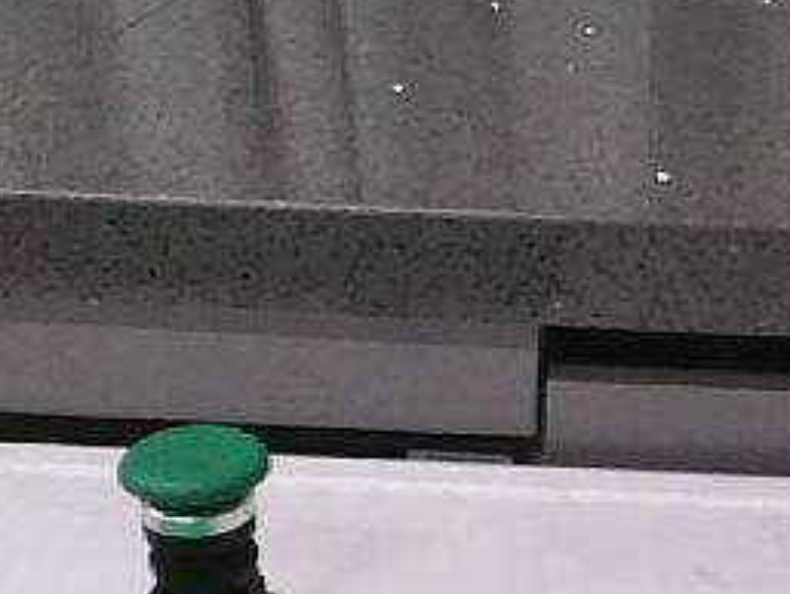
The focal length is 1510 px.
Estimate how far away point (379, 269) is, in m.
0.51
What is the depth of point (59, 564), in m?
0.49
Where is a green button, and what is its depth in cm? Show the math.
Position in the image: (195, 469)
Edge pixels: (118, 467), (268, 467)
Size in the image = 268 − 118 = 150 px
Physical size ≈ 3.7 cm
Distance from the camera = focal length × physical size ÷ size in the image = 1510 × 3.7 ÷ 150 = 37.2 cm
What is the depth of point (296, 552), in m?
0.50
